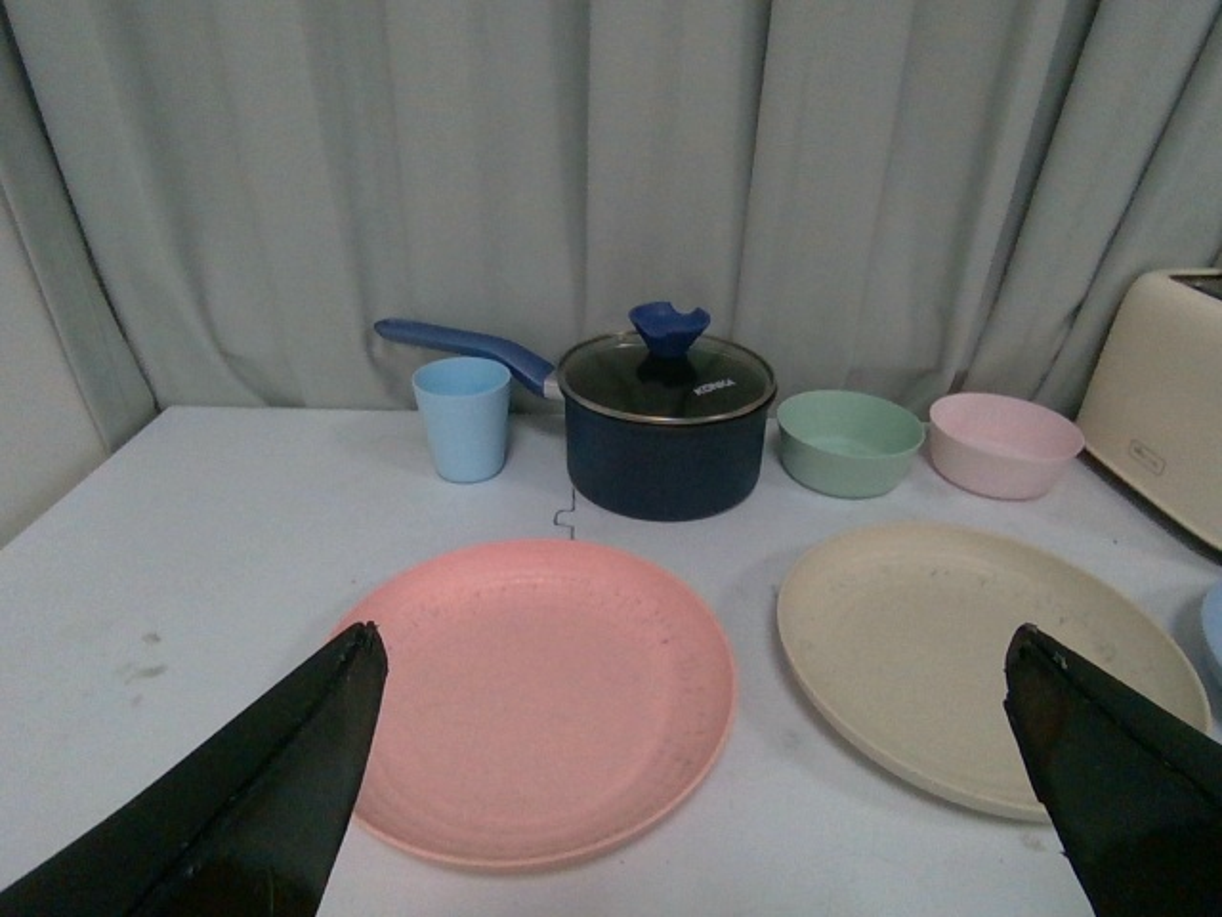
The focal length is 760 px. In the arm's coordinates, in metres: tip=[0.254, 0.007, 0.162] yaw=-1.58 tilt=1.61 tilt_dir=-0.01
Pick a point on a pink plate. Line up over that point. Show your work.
Pink plate: at (537, 694)
Going straight down, the gripper lands: below the image
Gap right in the image ≈ -0.040 m
Gap up in the image ≈ 0.237 m
Image right, in the arm's axes = (cos(yaw), sin(yaw)) = (cos(-1.58), sin(-1.58)) = (-0.009, -1.000)
Image up, in the arm's axes = (-sin(yaw), cos(yaw)) = (1.000, -0.009)
Move = gap right × image right + gap up × image up = -0.040 × (-0.009, -1.000) + 0.237 × (1.000, -0.009) = (0.237, 0.038) m
Target = tip + move = (0.254, 0.007) + (0.237, 0.038) = (0.491, 0.045) m
Distance to move = √(0.237² + 0.038²) = 0.240 m
Already lined up (within 0.02 m)? 0.240 ≥ 0.02, so no
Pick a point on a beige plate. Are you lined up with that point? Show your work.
Beige plate: at (965, 660)
Going straight down, the gripper lands: below the image
Gap right in the image ≈ 0.210 m
Gap up in the image ≈ 0.265 m
Image right, in the arm's axes = (cos(yaw), sin(yaw)) = (cos(-1.58), sin(-1.58)) = (-0.009, -1.000)
Image up, in the arm's axes = (-sin(yaw), cos(yaw)) = (1.000, -0.009)
Move = gap right × image right + gap up × image up = 0.210 × (-0.009, -1.000) + 0.265 × (1.000, -0.009) = (0.263, -0.212) m
Target = tip + move = (0.254, 0.007) + (0.263, -0.212) = (0.517, -0.205) m
Distance to move = √(0.263² + (-0.212)²) = 0.338 m
Lined up (within 0.02 m)? 0.338 ≥ 0.02, so no
